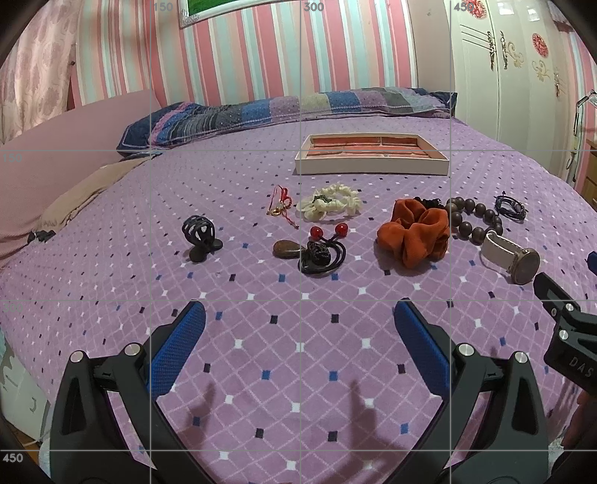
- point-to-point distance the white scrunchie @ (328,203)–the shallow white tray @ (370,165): 20.1 cm.
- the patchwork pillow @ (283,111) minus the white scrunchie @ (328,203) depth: 82.1 cm.
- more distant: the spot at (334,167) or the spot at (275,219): The spot at (334,167).
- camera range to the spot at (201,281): 23.7 cm.
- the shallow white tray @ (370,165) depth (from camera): 43.4 cm.
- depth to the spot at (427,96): 114.7 cm.
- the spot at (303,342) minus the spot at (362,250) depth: -7.8 cm.
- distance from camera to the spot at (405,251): 20.5 cm.
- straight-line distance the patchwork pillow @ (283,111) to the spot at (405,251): 116.1 cm.
